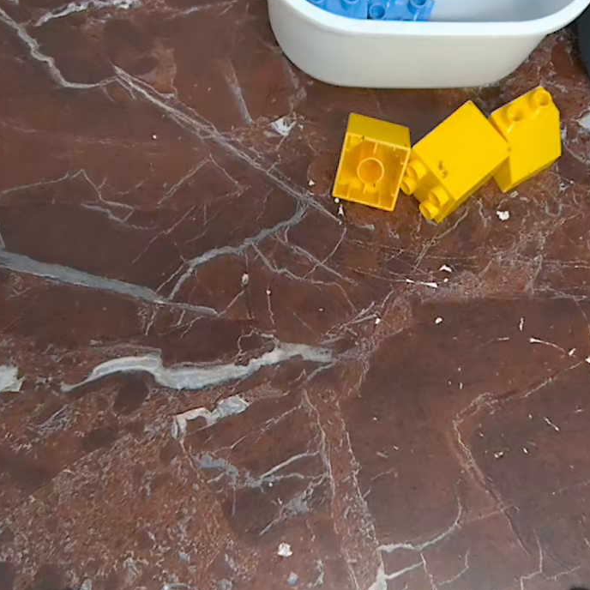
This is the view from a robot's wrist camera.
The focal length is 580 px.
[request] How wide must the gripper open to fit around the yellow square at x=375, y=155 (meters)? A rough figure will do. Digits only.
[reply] 0.03
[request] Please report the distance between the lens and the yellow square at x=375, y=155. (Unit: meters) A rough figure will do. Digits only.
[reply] 0.28
